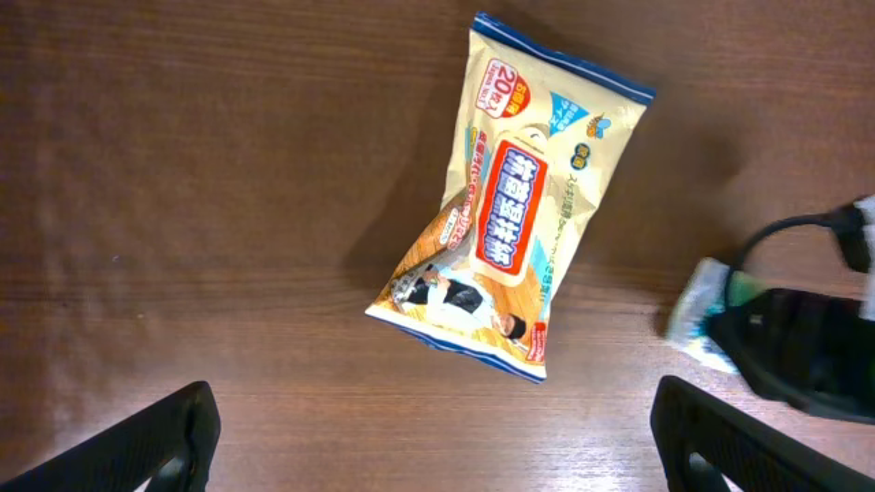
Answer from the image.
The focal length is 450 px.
If this photo were flipped left to right, would the small packet at pixel (700, 302) appear to the left or right of the snack packet at pixel (551, 111)?
A. left B. right
A

Were the snack packet at pixel (551, 111) moved across to the gripper's other side, would it appear right of the gripper in the image?
A. yes B. no
B

